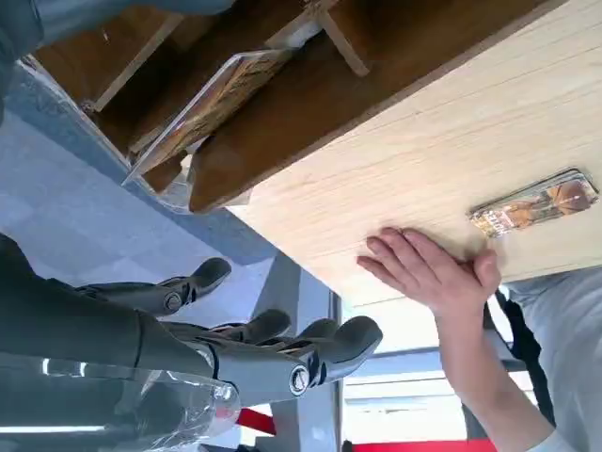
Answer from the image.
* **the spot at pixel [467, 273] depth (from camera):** 18.9 in
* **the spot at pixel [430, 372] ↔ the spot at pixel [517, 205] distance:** 122.9 in
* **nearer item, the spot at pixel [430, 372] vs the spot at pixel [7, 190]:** The spot at pixel [7, 190]
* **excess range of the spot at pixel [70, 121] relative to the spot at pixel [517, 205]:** 35.8 in
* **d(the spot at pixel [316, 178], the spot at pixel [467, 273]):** 9.0 in
